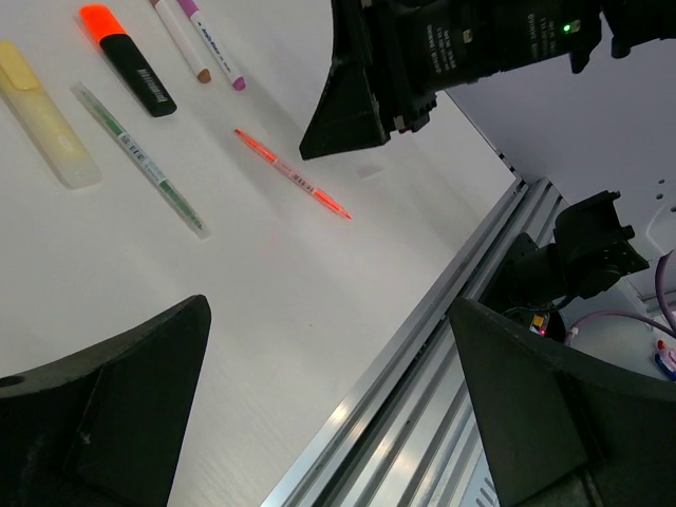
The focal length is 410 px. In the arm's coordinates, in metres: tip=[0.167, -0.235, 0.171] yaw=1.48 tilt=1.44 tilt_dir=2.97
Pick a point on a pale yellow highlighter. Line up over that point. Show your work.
Pale yellow highlighter: at (69, 158)
Spot straight below the gripper: (204, 398)
Gap right in the picture ≈ -0.124 m
Gap up in the picture ≈ 0.143 m
Picture right, in the arm's axes = (cos(yaw), sin(yaw)) = (cos(1.48), sin(1.48)) = (0.091, 0.996)
Picture up, in the arm's axes = (-sin(yaw), cos(yaw)) = (-0.996, 0.091)
Move = gap right × picture right + gap up × picture up = -0.124 × (0.091, 0.996) + 0.143 × (-0.996, 0.091) = (-0.154, -0.110) m
Target = tip + move = (0.167, -0.235) + (-0.154, -0.110) = (0.013, -0.345) m
Distance to move = √((-0.154)² + (-0.110)²) = 0.189 m
Lined up to begin with (within 0.02 m)? 0.189 ≥ 0.02, so no
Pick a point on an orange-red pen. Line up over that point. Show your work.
Orange-red pen: at (249, 142)
Spot straight below the gripper: (204, 398)
Gap right in the picture ≈ -0.001 m
Gap up in the picture ≈ 0.231 m
Picture right, in the arm's axes = (cos(yaw), sin(yaw)) = (cos(1.48), sin(1.48)) = (0.091, 0.996)
Picture up, in the arm's axes = (-sin(yaw), cos(yaw)) = (-0.996, 0.091)
Move = gap right × picture right + gap up × picture up = -0.001 × (0.091, 0.996) + 0.231 × (-0.996, 0.091) = (-0.230, 0.020) m
Target = tip + move = (0.167, -0.235) + (-0.230, 0.020) = (-0.063, -0.215) m
Distance to move = √((-0.230)² + 0.020²) = 0.231 m
Lined up to begin with (within 0.02 m)? 0.231 ≥ 0.02, so no
